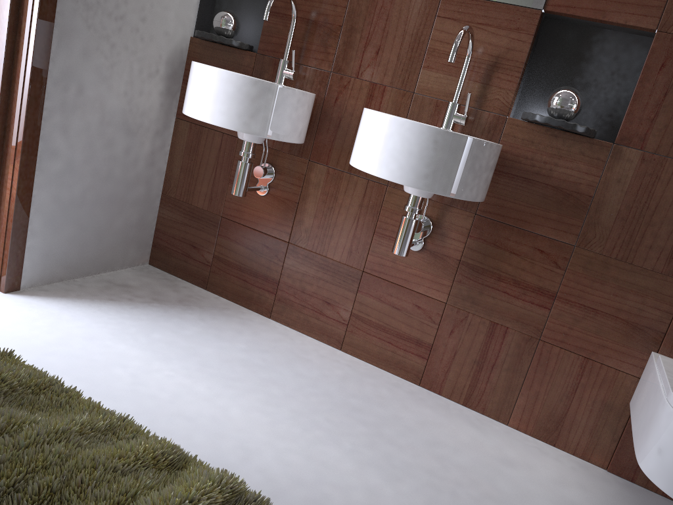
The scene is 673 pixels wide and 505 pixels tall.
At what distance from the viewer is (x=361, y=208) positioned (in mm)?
2053

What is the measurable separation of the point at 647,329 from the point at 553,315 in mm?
262

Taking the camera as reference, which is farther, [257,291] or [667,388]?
[257,291]

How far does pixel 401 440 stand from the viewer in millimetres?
1674

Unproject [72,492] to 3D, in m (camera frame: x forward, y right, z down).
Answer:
(0.48, -0.22, 0.20)

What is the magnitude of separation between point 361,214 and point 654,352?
3.30 feet

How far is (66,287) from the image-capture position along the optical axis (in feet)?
6.82

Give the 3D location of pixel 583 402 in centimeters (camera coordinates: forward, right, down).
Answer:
(182, 77, 47)

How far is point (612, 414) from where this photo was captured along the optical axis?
1.79 meters

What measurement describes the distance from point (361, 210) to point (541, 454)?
0.98m

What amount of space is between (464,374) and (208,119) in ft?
3.86

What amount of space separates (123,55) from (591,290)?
1.72 metres

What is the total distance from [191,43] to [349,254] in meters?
1.04

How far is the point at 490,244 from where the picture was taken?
188 centimetres

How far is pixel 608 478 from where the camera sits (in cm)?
177

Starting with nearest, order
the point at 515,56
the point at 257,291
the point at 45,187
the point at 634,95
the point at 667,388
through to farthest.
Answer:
the point at 667,388, the point at 634,95, the point at 515,56, the point at 45,187, the point at 257,291

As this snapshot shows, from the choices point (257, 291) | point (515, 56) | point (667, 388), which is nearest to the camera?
point (667, 388)

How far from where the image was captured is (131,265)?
2407mm

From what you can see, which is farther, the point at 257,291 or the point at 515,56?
the point at 257,291

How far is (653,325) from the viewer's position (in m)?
1.71

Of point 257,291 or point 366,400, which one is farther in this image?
point 257,291

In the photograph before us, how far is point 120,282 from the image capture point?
7.36ft

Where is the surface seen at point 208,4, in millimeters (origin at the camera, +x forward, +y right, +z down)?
(2295, -506, -977)
